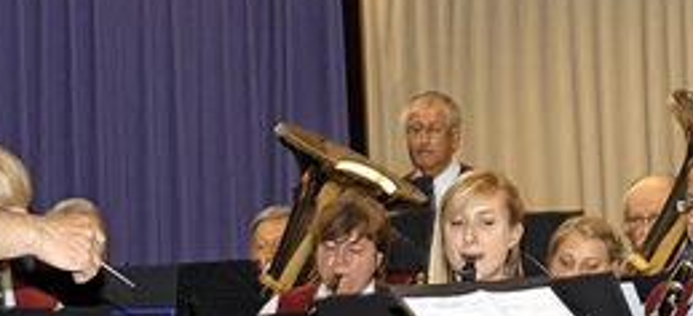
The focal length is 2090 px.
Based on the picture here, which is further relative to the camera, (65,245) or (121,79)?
(121,79)

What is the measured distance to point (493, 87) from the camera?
11.2 metres

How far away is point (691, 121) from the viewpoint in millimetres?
6793

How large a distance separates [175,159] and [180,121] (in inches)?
7.7

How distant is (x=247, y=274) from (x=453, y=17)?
4217 mm

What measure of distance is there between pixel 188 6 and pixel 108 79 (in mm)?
634

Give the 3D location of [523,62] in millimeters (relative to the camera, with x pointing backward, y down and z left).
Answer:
(-11124, -506, -938)

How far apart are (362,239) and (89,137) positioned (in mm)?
4129

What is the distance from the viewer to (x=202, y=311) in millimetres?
6823

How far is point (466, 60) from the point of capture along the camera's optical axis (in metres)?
11.4

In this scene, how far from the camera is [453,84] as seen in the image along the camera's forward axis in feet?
37.4

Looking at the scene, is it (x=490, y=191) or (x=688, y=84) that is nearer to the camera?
(x=490, y=191)

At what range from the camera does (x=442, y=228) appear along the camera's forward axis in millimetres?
6396

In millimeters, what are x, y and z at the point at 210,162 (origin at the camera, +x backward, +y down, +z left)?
(-11040, 22, 711)

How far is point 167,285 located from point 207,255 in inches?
212

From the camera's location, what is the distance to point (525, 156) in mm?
11110

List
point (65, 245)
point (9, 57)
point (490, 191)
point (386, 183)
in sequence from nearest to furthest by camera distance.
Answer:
point (65, 245) < point (490, 191) < point (386, 183) < point (9, 57)

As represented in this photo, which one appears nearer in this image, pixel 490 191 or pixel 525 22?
pixel 490 191

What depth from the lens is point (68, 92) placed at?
34.5 feet

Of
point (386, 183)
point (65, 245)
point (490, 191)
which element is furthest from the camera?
point (386, 183)

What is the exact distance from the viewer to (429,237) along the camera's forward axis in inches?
292

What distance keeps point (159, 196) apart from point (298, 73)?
1.14m

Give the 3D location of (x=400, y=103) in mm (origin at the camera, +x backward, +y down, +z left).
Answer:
(-11560, -302, -295)
